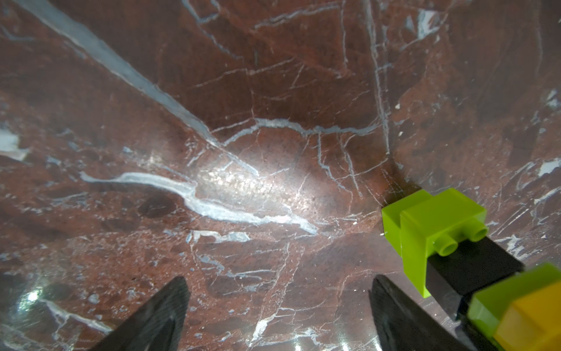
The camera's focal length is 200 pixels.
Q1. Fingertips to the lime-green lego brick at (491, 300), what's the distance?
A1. 3.4 inches.

